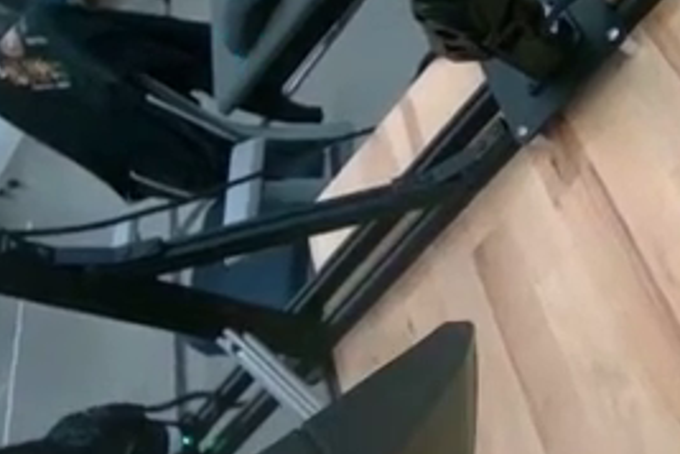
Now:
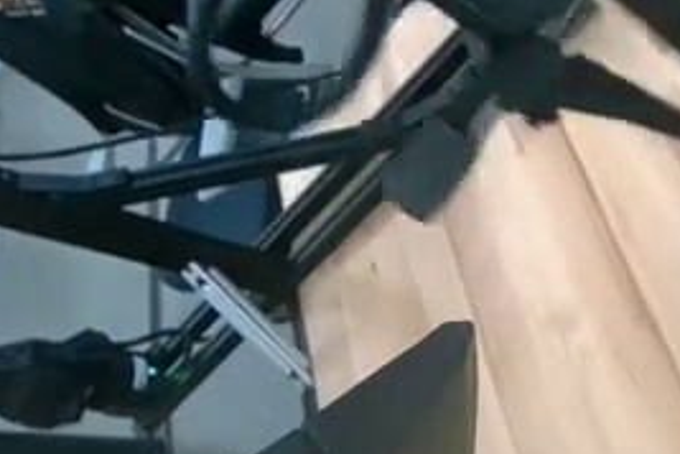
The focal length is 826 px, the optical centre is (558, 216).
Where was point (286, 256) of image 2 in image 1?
[320, 318]
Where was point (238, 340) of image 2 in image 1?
[273, 405]
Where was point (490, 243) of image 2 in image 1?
[529, 297]
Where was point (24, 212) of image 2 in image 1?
[57, 286]
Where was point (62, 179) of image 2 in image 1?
[97, 252]
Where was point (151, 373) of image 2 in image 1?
[185, 443]
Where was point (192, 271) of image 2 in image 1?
[226, 338]
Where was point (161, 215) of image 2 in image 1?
[187, 282]
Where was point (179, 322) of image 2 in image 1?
[211, 386]
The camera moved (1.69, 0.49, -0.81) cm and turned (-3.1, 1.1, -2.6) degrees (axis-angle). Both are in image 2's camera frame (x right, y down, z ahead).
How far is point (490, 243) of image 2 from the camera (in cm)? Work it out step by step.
Same point in image 1: (529, 297)
Lens distortion: small
Corrected for the turn = (529, 297) rotated by (3.1, -1.1, 2.6) degrees = (511, 250)
Shift in x = 511 - 490 = 21 px
Pixels from centre = 511 - 558 = -47 px
Depth = (focal length * move right - pixels from centre * move ahead) / shift = (826 * 1.69 - (-47) * (-0.81)) / 21 = (1395.94 - 38.07) / 21 = 1357.87 / 21 = 64.7 cm
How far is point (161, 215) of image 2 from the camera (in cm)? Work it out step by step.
Same point in image 1: (187, 282)
Lens distortion: small
Corrected for the turn = (187, 282) rotated by (3.1, -1.1, 2.6) degrees = (167, 220)
Shift in x = 167 - 161 = 6 px, too small to triangulate
Estimated depth ~ 72.1 cm
